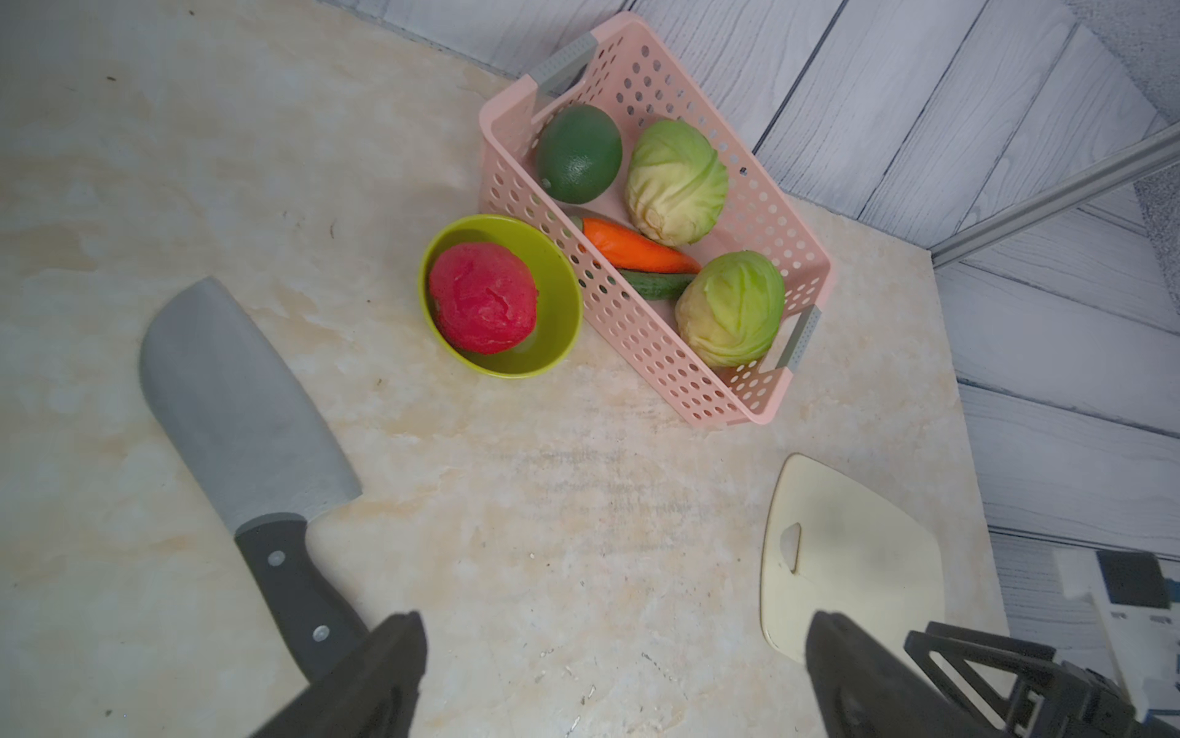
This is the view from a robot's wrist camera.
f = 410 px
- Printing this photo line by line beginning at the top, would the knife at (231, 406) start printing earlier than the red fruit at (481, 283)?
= no
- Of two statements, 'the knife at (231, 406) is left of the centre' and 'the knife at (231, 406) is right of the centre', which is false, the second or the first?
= the second
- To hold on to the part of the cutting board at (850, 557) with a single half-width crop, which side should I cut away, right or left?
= left
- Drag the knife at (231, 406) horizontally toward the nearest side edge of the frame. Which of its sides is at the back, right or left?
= right
